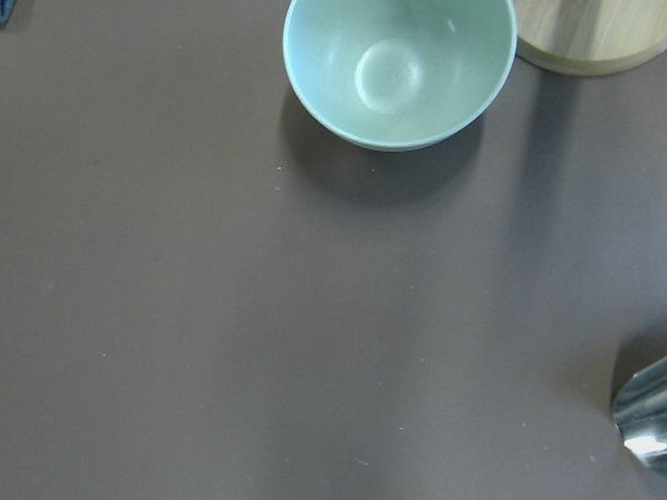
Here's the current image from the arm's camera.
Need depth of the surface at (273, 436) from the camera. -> About 35.4 cm from the camera.
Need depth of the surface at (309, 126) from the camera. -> About 38.0 cm from the camera.
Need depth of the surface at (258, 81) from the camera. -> About 38.8 cm from the camera.
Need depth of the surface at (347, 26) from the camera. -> About 36.6 cm from the camera.
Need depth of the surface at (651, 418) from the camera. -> About 32.1 cm from the camera.
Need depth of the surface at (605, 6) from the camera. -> About 36.2 cm from the camera.
